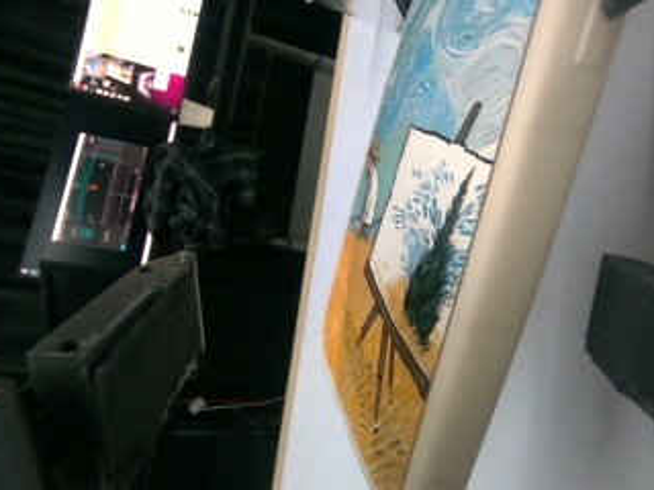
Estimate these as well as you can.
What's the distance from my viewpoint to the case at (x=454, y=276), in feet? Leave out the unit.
0.2
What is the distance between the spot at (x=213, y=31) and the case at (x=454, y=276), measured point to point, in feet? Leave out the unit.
7.4
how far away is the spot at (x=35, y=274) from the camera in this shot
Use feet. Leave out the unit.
5.8
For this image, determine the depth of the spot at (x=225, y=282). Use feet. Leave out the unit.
5.4
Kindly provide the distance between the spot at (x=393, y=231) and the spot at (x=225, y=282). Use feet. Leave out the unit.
5.3
